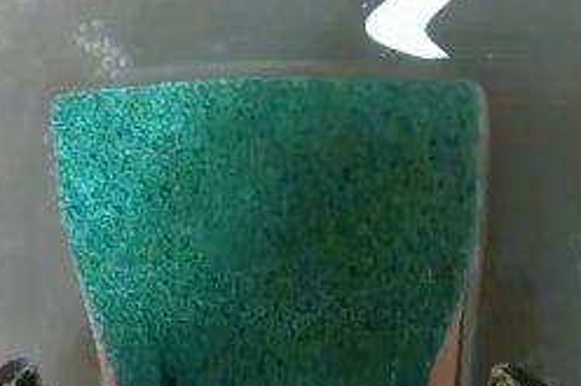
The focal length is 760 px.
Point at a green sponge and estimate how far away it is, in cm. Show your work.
Pixel: (270, 197)
Opposite edges: (92, 314), (455, 314)
Apparent span = 455 - 92 = 363 px
True span ≈ 4.6 cm
Depth = focal length × true span / apparent span = 760 × 4.6 / 363 = 9.6 cm
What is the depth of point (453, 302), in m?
0.093
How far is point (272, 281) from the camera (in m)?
0.093
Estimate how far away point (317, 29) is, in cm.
12.1
